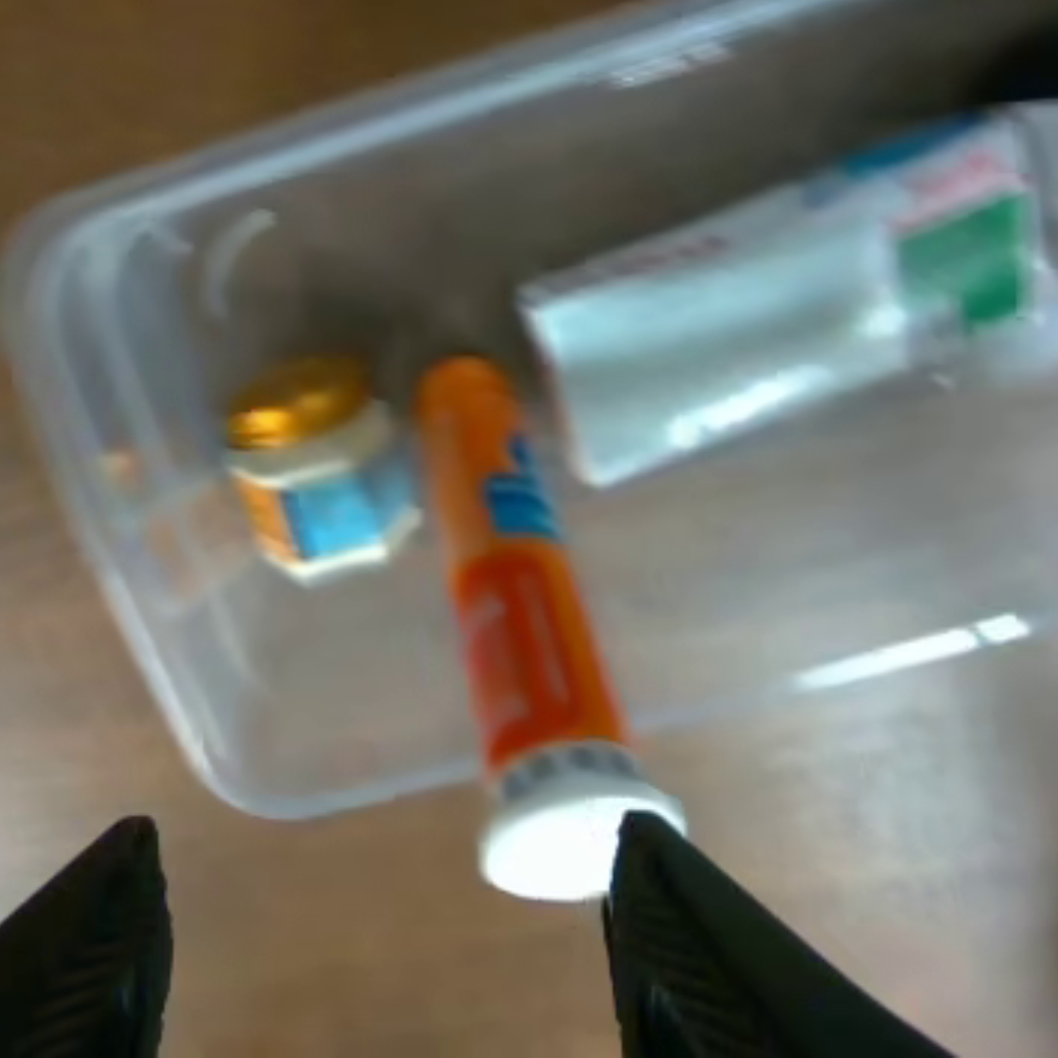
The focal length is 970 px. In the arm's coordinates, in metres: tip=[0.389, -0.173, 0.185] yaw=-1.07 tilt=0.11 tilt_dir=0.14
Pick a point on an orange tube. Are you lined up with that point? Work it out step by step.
Orange tube: at (521, 608)
Going straight down, the gripper lands at: (369, 444)
Gap right in the picture ≈ 0.030 m
Gap up in the picture ≈ -0.018 m
Picture right, in the arm's axes = (cos(yaw), sin(yaw)) = (cos(-1.07), sin(-1.07)) = (0.480, -0.877)
Picture up, in the arm's axes = (-sin(yaw), cos(yaw)) = (0.877, 0.480)
Move = gap right × picture right + gap up × picture up = 0.030 × (0.480, -0.877) + (-0.018) × (0.877, 0.480) = (-0.001, -0.035) m
Target = tip + move = (0.389, -0.173) + (-0.001, -0.035) = (0.388, -0.208) m
Length of the move = √((-0.001)² + (-0.035)²) = 0.035 m
Lined up (within 0.02 m)? 0.035 ≥ 0.02, so no
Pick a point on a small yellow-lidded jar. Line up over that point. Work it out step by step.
Small yellow-lidded jar: at (303, 473)
Going straight down, the gripper lands at: (369, 444)
Gap right in the picture ≈ -0.016 m
Gap up in the picture ≈ -0.006 m
Picture right, in the arm's axes = (cos(yaw), sin(yaw)) = (cos(-1.07), sin(-1.07)) = (0.480, -0.877)
Picture up, in the arm's axes = (-sin(yaw), cos(yaw)) = (0.877, 0.480)
Move = gap right × picture right + gap up × picture up = -0.016 × (0.480, -0.877) + (-0.006) × (0.877, 0.480) = (-0.013, 0.011) m
Target = tip + move = (0.389, -0.173) + (-0.013, 0.011) = (0.376, -0.162) m
Length of the move = √((-0.013)² + 0.011²) = 0.017 m
Lined up before moving (within 0.02 m)? 0.017 < 0.02, so yes
